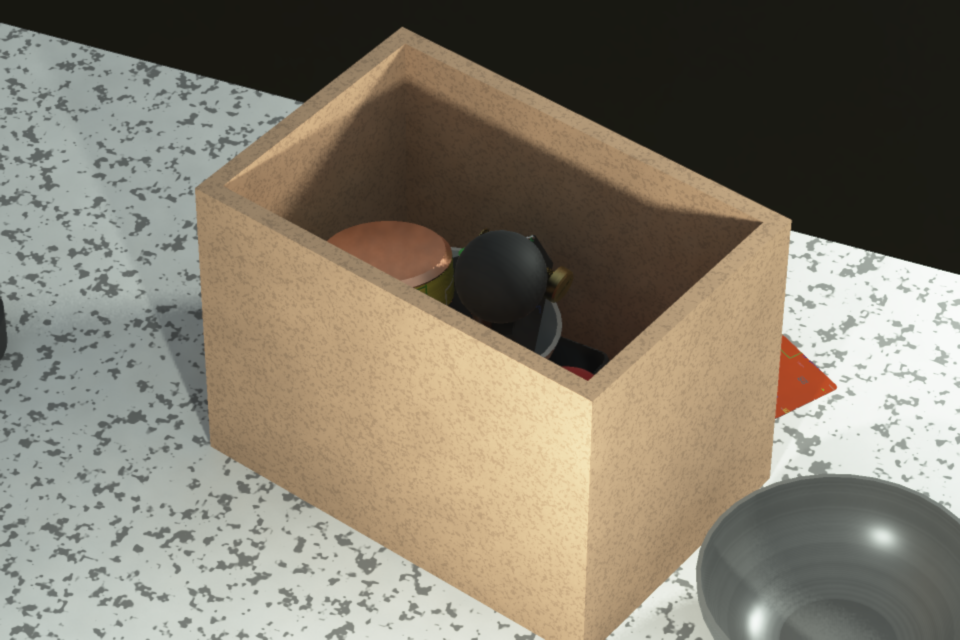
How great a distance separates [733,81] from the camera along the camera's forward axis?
9.791 ft

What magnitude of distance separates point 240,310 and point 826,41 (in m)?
0.774

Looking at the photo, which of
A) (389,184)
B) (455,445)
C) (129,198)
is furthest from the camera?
(129,198)

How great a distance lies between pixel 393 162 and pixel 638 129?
663 mm

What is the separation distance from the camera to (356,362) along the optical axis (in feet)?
7.405

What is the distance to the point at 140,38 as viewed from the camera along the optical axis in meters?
3.206

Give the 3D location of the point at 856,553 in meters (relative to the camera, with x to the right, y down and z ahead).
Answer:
(0.234, 0.145, 2.324)

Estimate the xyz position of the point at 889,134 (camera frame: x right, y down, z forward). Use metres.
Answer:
(0.324, -0.147, 2.958)

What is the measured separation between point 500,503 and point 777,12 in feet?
2.610

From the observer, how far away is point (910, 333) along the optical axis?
8.189 ft

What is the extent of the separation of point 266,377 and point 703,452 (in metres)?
0.276

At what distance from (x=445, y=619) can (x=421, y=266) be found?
0.218 m

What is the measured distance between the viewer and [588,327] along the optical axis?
240.9 cm

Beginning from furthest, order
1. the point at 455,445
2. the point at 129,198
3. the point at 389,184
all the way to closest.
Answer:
the point at 129,198 > the point at 389,184 > the point at 455,445

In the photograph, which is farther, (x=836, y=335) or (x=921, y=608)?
(x=836, y=335)

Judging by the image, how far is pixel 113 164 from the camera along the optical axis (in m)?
2.618

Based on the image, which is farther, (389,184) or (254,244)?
(389,184)

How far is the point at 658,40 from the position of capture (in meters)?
2.987

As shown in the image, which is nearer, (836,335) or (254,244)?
(254,244)

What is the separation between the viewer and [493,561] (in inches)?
89.80

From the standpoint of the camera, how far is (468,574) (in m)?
2.306

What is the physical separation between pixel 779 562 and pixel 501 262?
26.1cm

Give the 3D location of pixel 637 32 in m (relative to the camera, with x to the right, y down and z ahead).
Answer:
(0.126, -0.230, 2.990)
